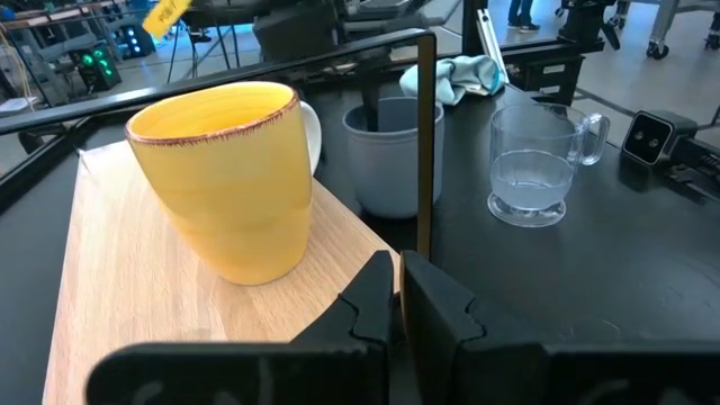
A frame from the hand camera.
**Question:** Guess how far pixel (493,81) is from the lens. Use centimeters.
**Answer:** ~56.5 cm.

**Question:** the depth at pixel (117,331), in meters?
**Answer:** ~0.209 m.

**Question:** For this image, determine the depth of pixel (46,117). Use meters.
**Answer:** ~0.093 m.

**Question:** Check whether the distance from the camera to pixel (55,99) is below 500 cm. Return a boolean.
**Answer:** True

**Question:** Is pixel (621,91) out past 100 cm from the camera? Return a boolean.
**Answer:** True

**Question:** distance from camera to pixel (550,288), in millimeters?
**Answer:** ~260 mm.

